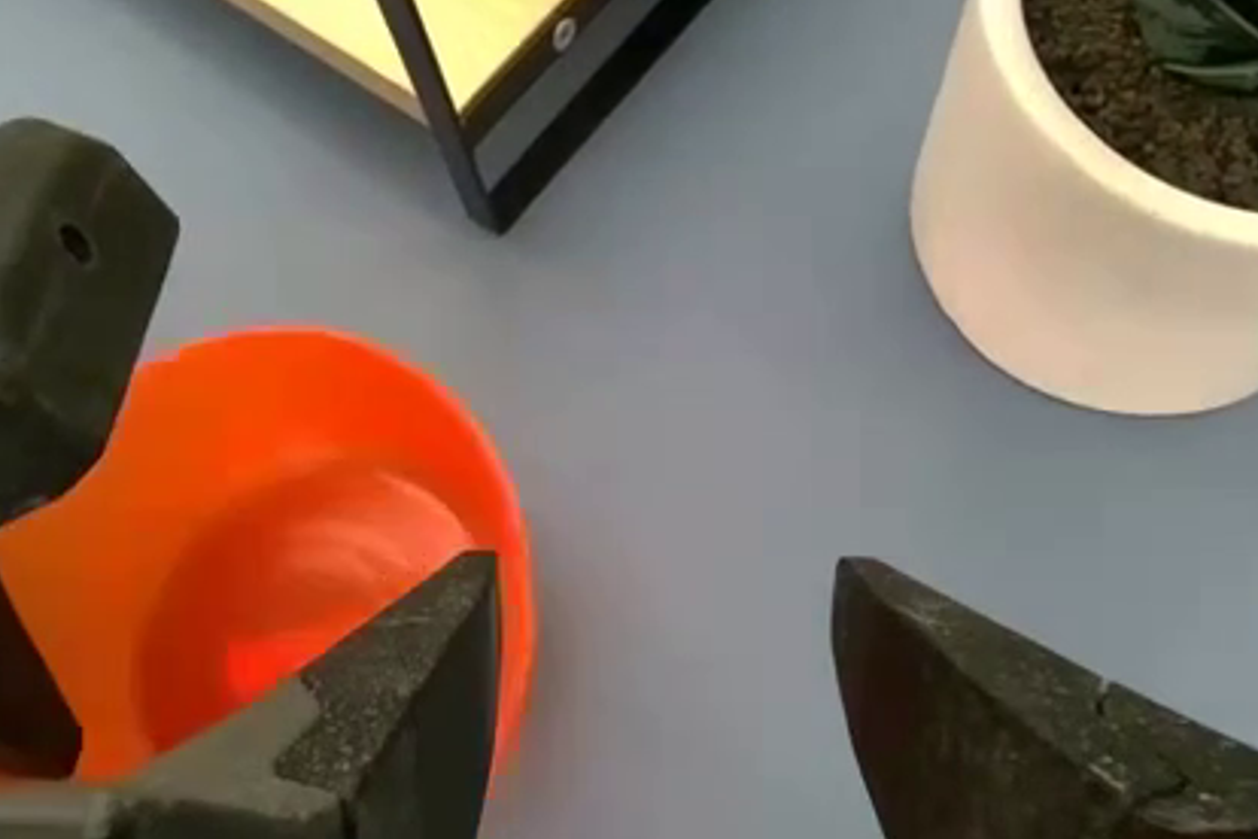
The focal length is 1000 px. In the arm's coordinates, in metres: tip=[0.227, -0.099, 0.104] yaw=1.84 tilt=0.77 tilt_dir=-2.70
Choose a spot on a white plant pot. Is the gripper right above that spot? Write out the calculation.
White plant pot: pixel (1153, 299)
Going straight down, the gripper lands at: (719, 717)
Gap right in the image ≈ 0.082 m
Gap up in the image ≈ 0.064 m
Image right, in the arm's axes = (cos(yaw), sin(yaw)) = (cos(1.84), sin(1.84)) = (-0.266, 0.964)
Image up, in the arm's axes = (-sin(yaw), cos(yaw)) = (-0.964, -0.266)
Move = gap right × image right + gap up × image up = 0.082 × (-0.266, 0.964) + 0.064 × (-0.964, -0.266) = (-0.084, 0.062) m
Goal = tip + move = (0.227, -0.099) + (-0.084, 0.062) = (0.143, -0.037) m
Length of the move = √((-0.084)² + 0.062²) = 0.104 m
Lined up (within 0.02 m)? 0.104 ≥ 0.02, so no
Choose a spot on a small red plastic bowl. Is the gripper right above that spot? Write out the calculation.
Small red plastic bowl: pixel (296, 484)
Going straight down, the gripper lands at: (719, 717)
Gap right in the image ≈ -0.089 m
Gap up in the image ≈ 0.049 m
Image right, in the arm's axes = (cos(yaw), sin(yaw)) = (cos(1.84), sin(1.84)) = (-0.266, 0.964)
Image up, in the arm's axes = (-sin(yaw), cos(yaw)) = (-0.964, -0.266)
Move = gap right × image right + gap up × image up = -0.089 × (-0.266, 0.964) + 0.049 × (-0.964, -0.266) = (-0.024, -0.099) m
Goal = tip + move = (0.227, -0.099) + (-0.024, -0.099) = (0.203, -0.198) m
Length of the move = √((-0.024)² + (-0.099)²) = 0.102 m
Lined up (within 0.02 m)? 0.102 ≥ 0.02, so no
